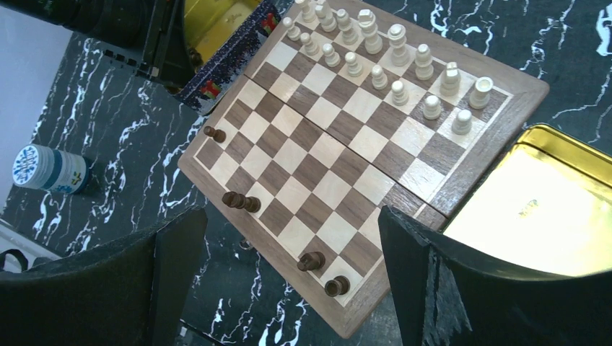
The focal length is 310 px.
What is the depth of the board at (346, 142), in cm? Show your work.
Real size ≈ 28.3 cm
Endpoints: (261, 252), (432, 33)
Size in pixels = √((432 - 261)² + (252 - 33)²) = 278 px
Distance from the camera = focal length × real size / size in pixels = 310 × 28.3 / 278 = 31.6 cm
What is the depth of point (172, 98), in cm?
46.2
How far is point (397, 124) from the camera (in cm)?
30.3
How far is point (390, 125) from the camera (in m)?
0.305
